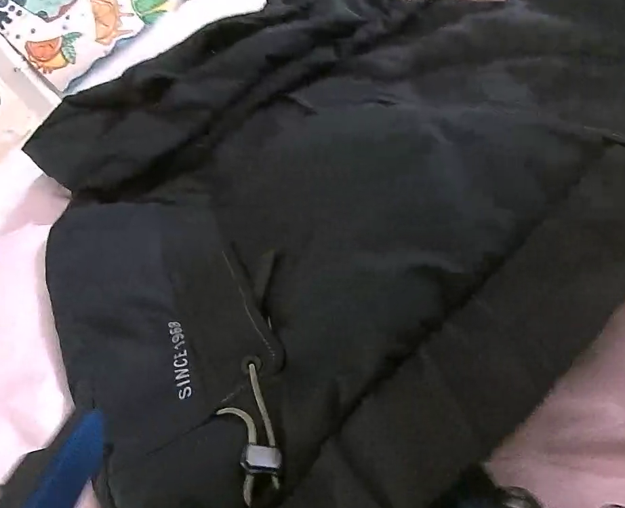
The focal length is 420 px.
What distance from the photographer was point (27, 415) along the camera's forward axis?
19.0cm

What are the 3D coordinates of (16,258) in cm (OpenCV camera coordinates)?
(-27.8, -0.2, 32.0)

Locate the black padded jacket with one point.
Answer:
(380, 219)

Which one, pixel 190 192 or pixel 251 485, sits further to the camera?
pixel 190 192

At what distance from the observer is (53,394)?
0.197 meters

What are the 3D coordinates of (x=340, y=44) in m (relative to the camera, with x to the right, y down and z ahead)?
(0.036, -0.216, 0.388)

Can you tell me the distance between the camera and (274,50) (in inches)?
14.83

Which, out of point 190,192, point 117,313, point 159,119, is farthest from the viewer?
point 159,119

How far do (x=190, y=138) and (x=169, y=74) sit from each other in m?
0.117

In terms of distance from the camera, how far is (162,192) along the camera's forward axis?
0.330 meters

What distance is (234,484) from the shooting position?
126 mm

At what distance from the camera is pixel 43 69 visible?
1.816 feet

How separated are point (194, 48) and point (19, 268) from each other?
297 mm

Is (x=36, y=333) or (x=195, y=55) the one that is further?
(x=195, y=55)

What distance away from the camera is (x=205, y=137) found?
1.134 feet

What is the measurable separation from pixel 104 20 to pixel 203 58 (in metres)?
0.362

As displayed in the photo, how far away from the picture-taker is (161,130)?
0.340m

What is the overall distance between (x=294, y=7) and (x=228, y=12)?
300 mm
